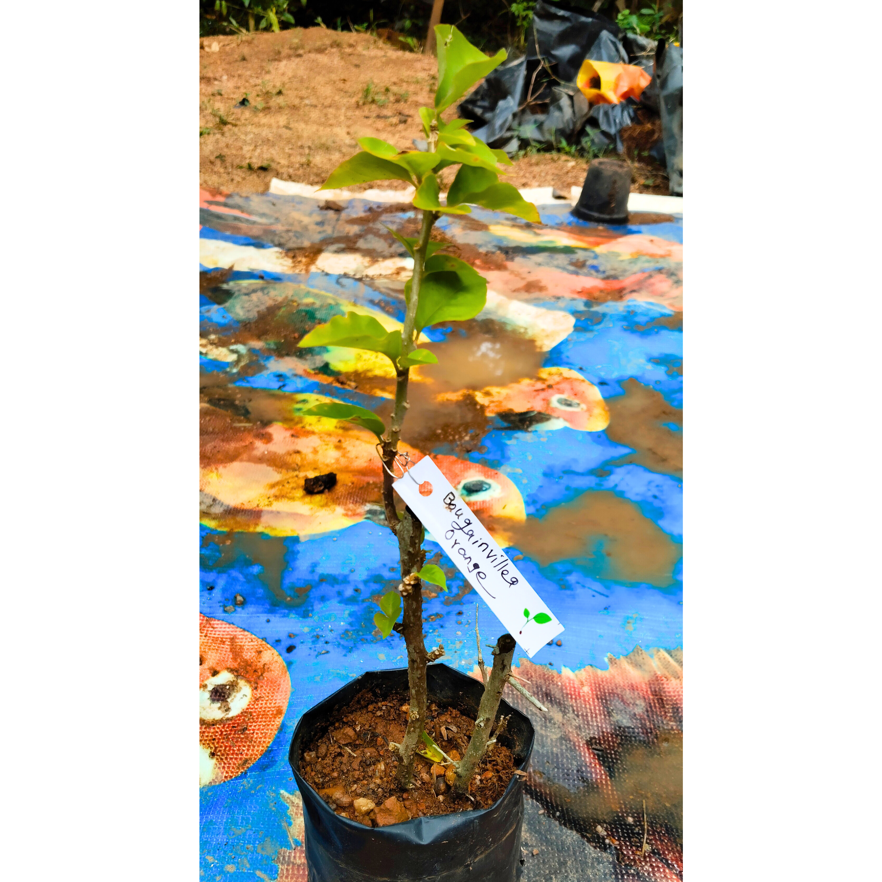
What is the depth value of the white plant label tag at (x=477, y=557)? A rough figure will do. 0.7 m
Please give distance of the white plant label tag at (x=477, y=557) from the orange plastic scrap at (x=610, y=81). A rough figure will do. 1.6 m
Tell which is farther away: the black plastic pot at (x=605, y=193) or the plant stem at (x=408, y=533). The black plastic pot
Determine the physical width of the black plastic pot at (x=605, y=193). A rough figure will do. 0.1 m
